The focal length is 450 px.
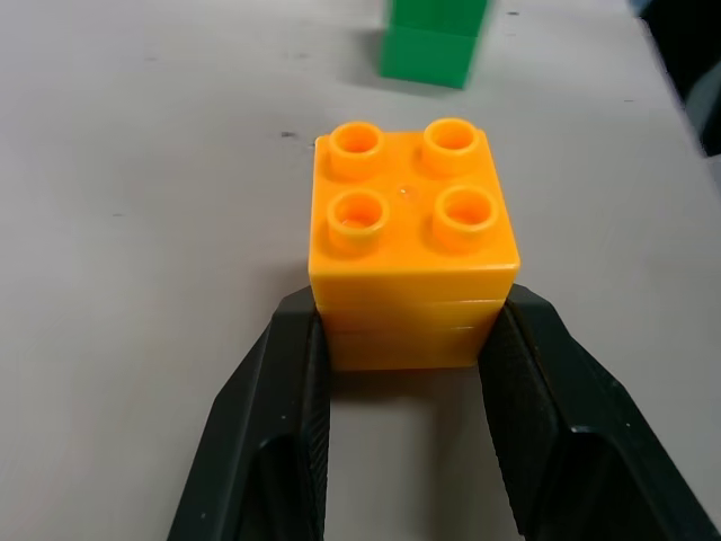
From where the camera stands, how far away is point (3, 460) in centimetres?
8.3

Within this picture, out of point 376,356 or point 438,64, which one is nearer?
point 376,356

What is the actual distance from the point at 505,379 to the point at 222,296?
0.06 m

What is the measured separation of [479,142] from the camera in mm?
82

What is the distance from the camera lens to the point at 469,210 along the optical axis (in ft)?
0.25

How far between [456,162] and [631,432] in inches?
1.97

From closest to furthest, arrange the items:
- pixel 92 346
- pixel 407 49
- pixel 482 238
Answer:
1. pixel 482 238
2. pixel 92 346
3. pixel 407 49

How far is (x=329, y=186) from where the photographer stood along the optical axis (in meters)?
0.08

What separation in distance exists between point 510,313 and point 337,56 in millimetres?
129

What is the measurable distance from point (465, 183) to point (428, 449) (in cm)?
5.1

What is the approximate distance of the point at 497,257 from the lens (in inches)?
2.80

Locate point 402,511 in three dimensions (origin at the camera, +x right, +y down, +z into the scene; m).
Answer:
(0.008, 0.044, 0.080)

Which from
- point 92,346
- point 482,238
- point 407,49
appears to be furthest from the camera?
point 407,49

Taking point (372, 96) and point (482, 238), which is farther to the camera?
point (372, 96)

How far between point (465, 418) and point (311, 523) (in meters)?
0.04

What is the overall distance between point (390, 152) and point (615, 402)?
2.23 inches

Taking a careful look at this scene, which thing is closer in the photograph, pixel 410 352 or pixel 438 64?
pixel 410 352

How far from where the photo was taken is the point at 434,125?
83 mm

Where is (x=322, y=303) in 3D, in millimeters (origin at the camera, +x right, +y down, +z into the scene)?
(-6, 5, 76)

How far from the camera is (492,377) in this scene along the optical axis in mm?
87

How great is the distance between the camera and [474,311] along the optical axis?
79mm

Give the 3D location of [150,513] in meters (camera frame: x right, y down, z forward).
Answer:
(-0.038, 0.044, 0.079)

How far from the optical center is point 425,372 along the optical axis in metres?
0.09
